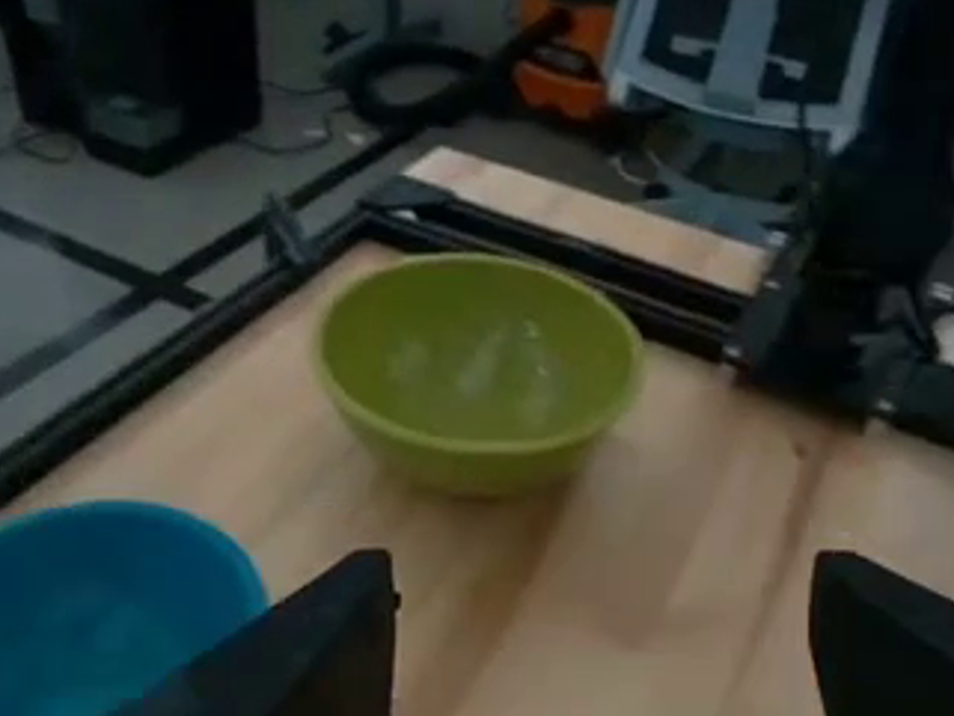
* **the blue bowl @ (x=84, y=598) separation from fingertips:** 39.8 centimetres
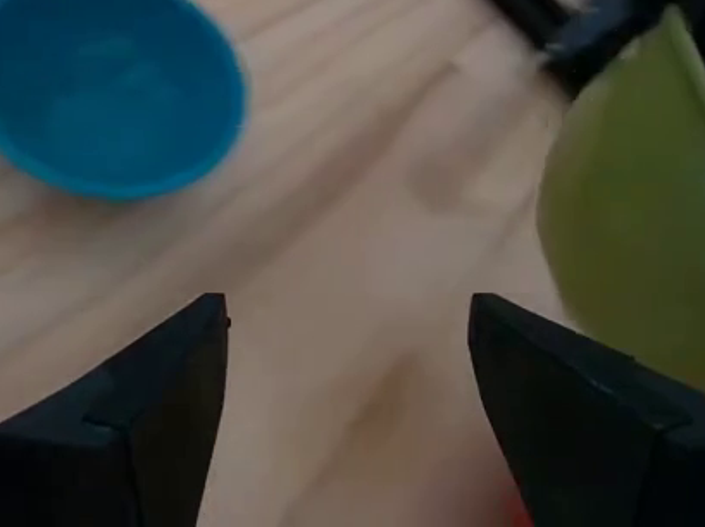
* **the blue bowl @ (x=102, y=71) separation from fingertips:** 30.6 centimetres
